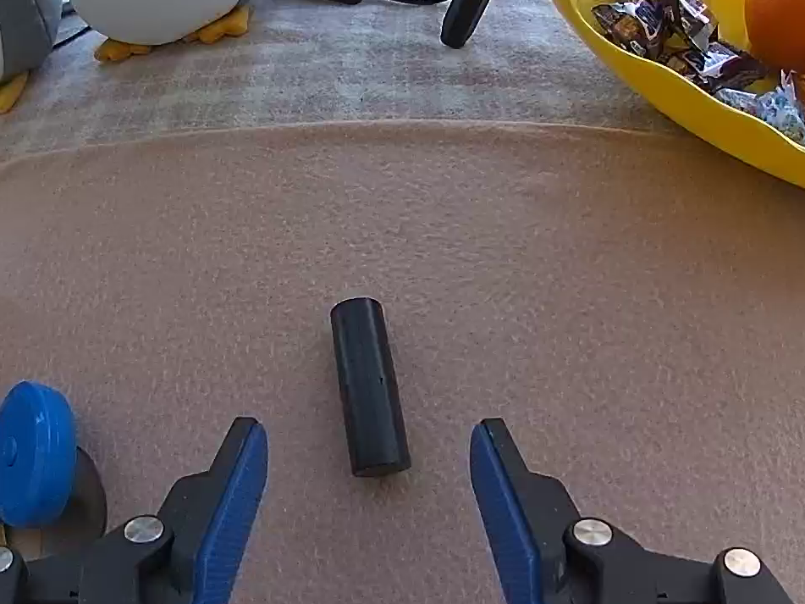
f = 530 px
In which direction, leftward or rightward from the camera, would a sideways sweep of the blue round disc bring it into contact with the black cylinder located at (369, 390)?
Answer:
rightward
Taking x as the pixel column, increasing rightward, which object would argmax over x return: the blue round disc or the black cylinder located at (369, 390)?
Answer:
the black cylinder
